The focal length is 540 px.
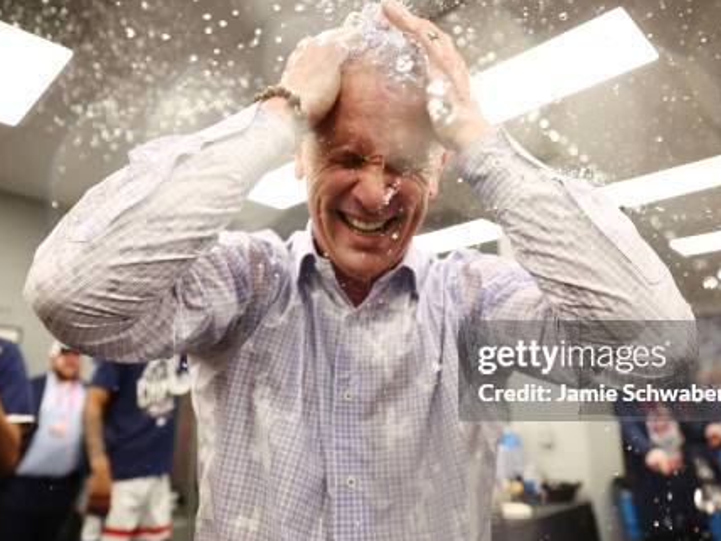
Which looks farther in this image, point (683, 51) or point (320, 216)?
point (683, 51)

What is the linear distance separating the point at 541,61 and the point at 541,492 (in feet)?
5.06

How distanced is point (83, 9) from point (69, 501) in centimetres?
160

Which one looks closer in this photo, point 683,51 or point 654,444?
point 683,51

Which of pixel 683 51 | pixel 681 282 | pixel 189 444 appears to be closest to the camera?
pixel 681 282

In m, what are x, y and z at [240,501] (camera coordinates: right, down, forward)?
(-0.10, 0.20, 0.47)

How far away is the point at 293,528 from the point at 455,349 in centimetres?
22

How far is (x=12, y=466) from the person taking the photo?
2.94 feet

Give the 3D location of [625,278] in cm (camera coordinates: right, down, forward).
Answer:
(20, 1, 41)

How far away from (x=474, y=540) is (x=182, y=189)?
1.30 feet

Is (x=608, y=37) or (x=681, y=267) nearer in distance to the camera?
(x=681, y=267)

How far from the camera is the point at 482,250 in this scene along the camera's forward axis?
0.61 meters

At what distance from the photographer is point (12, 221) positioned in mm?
2490

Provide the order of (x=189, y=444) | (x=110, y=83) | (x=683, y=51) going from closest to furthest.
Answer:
(x=683, y=51)
(x=110, y=83)
(x=189, y=444)

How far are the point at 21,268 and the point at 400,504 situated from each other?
2723mm

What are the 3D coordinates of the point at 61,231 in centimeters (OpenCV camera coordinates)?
(-23, -3, 42)

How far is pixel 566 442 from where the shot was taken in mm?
2195

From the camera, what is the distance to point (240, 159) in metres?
0.44

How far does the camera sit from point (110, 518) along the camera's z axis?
1.49m

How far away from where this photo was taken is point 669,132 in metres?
1.12

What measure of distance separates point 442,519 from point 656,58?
110cm

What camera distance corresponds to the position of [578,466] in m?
2.17

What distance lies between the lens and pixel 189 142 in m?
0.44
